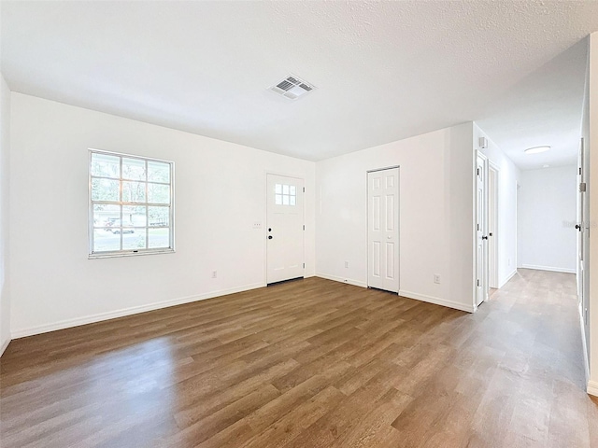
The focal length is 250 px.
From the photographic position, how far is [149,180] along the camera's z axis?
3.51 metres

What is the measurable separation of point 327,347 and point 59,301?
10.1 feet

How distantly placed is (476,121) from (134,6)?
386 cm

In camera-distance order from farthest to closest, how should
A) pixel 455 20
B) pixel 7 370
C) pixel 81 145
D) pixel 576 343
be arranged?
pixel 81 145
pixel 576 343
pixel 7 370
pixel 455 20

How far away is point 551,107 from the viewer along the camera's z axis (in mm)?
2885

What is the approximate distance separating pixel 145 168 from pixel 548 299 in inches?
254

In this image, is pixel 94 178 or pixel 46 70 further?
pixel 94 178

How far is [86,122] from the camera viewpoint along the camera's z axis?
3008mm

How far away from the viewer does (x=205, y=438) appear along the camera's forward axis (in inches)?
55.7

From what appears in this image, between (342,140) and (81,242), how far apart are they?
3891 mm

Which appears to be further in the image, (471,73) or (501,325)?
(501,325)

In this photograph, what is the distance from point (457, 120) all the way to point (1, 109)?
4967 millimetres

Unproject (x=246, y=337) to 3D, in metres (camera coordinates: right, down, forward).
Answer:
(-0.56, 1.21, 2.67)

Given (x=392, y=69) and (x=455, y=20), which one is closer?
(x=455, y=20)

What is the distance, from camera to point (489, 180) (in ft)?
13.6

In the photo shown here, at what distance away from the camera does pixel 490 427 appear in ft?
4.92

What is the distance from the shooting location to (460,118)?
322 centimetres

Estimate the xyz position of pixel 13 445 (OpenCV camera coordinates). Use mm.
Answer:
(-1568, 1219, 1369)

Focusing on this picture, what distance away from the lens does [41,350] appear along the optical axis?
2.39 m

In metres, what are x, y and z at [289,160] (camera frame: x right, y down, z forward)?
(-0.21, -1.34, 5.23)

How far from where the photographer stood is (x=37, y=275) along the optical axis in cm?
275

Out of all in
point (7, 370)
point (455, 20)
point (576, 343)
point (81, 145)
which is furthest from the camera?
point (81, 145)

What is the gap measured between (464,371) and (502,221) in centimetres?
392
